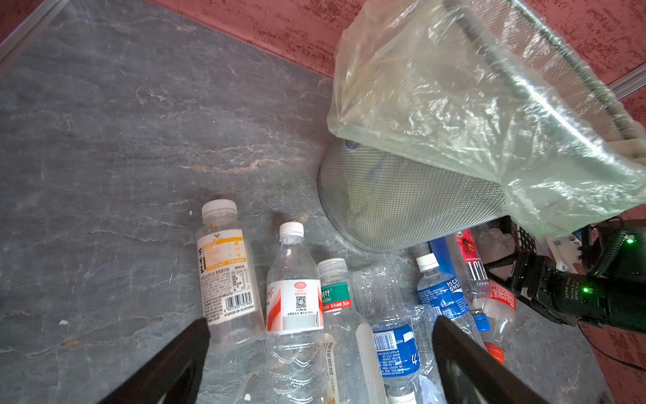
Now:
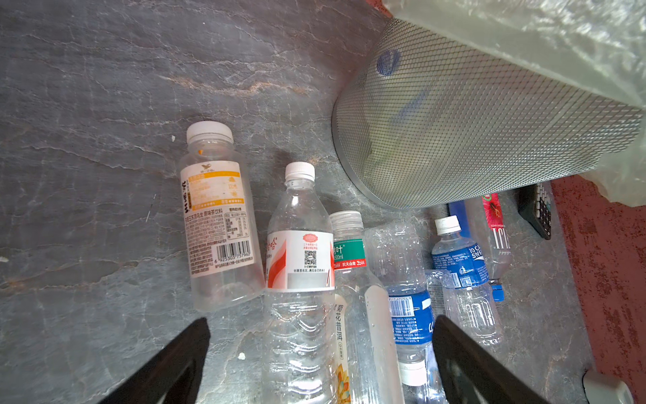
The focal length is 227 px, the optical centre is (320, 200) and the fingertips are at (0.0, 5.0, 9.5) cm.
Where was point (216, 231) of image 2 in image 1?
[225, 286]
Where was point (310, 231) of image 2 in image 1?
[299, 280]
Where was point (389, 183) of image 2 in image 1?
[369, 230]
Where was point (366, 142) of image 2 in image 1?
[346, 198]
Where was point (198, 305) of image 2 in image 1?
[211, 350]
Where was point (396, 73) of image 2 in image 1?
[359, 148]
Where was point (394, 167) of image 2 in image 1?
[370, 217]
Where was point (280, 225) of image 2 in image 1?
[275, 276]
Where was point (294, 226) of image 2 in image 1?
[287, 276]
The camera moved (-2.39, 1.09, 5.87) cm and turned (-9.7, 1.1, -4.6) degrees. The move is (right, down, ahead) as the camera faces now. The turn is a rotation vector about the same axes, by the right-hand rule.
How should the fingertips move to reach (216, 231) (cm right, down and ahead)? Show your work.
Match in image 1: (225, 286)
Lens distortion: small
Corrected for the turn = (225, 286) rotated by (9.7, -1.1, 4.6) degrees = (219, 237)
Disparity in y = 237 − 231 = 6 px, too small to triangulate
Estimated depth ≈ 17.7 cm
Right of the camera = (x − centre x) × depth ÷ focal length = (216 − 320) × 17.7 ÷ 227 = -8.1 cm
Down from the camera = (y − centre y) × depth ÷ focal length = (231 − 200) × 17.7 ÷ 227 = 2.4 cm
Offset = (right, down, depth) − fingertips = (-8.1, 2.4, 17.7) − (0.0, 5.0, 9.5) = (-8.1, -2.6, 8.2) cm
Between the fingers? no
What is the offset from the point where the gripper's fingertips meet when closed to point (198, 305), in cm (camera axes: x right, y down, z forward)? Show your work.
Match in image 1: (211, 350)
Lens distortion: small, but non-square pixels can throw off triangulation
Estimated depth ≈ 17.4 cm
Right of the camera ≈ -9.4 cm
Down from the camera ≈ 7.6 cm
Offset = (right, down, depth) − fingertips = (-9.4, 7.6, 17.4) − (0.0, 5.0, 9.5) = (-9.4, 2.6, 7.9) cm
Between the fingers? no
